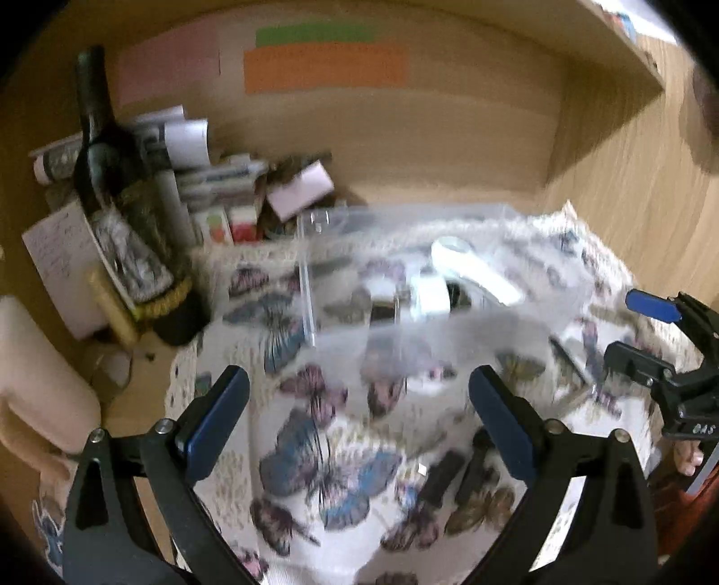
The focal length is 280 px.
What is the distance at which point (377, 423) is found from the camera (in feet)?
0.61

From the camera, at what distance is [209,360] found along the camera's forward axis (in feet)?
0.72

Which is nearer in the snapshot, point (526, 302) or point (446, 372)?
point (526, 302)

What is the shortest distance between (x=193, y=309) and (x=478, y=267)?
0.955ft

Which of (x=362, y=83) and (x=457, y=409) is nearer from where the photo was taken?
(x=457, y=409)

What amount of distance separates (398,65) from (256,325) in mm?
356

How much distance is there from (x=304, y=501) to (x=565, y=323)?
290mm

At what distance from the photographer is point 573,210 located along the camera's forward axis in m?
0.36

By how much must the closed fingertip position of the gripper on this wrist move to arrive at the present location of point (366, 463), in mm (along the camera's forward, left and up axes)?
(33, -5, -84)

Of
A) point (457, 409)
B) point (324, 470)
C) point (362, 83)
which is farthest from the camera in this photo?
point (362, 83)

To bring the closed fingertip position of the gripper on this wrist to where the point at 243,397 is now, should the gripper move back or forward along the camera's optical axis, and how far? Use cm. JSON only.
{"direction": "back", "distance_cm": 3.1}

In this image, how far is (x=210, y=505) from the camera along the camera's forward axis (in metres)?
0.12

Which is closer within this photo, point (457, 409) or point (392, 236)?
point (457, 409)

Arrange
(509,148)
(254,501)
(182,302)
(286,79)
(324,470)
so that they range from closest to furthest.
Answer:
1. (254,501)
2. (324,470)
3. (182,302)
4. (286,79)
5. (509,148)

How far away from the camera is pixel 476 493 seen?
0.14m

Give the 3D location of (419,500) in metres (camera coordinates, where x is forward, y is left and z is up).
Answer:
(0.142, -0.041, -0.140)

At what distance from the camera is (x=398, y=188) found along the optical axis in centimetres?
39.7

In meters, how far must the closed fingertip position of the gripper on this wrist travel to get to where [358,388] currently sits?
0.09

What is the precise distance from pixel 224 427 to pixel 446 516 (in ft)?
0.51

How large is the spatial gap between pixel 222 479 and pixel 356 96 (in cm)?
41.7

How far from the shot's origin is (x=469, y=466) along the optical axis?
0.518 feet

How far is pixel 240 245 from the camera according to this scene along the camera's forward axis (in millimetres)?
269

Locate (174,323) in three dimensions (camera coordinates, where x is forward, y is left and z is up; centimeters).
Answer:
(21.6, 17.3, -3.1)

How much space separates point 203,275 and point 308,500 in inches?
9.45

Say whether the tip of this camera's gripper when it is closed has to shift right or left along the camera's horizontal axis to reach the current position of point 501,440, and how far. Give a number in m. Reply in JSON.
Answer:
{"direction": "right", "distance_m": 0.047}

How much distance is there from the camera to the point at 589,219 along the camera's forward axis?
1.131 feet

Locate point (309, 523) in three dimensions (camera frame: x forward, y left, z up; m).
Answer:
(0.129, 0.032, -0.150)
